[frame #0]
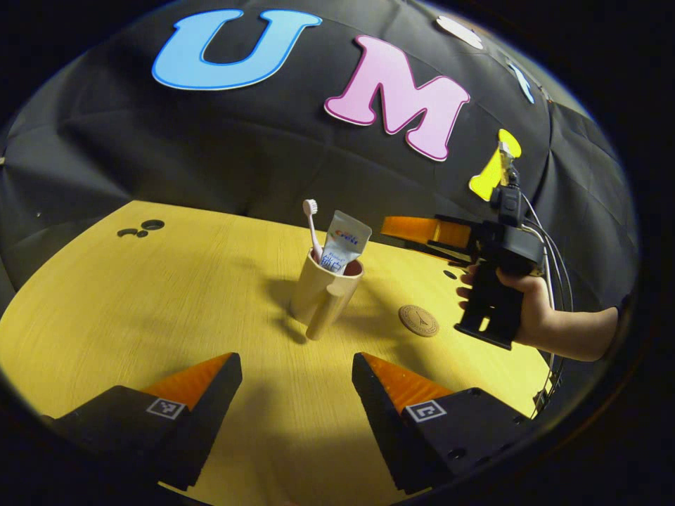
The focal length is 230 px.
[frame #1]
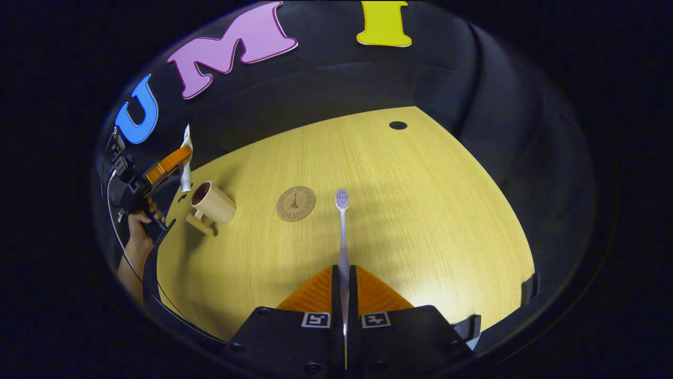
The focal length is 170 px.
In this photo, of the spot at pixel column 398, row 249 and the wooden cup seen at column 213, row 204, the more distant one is the wooden cup seen at column 213, row 204.
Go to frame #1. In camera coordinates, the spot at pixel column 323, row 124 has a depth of 0.54 m.
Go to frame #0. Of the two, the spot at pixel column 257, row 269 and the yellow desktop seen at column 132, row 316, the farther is the spot at pixel column 257, row 269.
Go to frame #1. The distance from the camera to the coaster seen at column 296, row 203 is 0.35 m.
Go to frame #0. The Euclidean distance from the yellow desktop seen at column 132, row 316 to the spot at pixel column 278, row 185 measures 0.41 m.
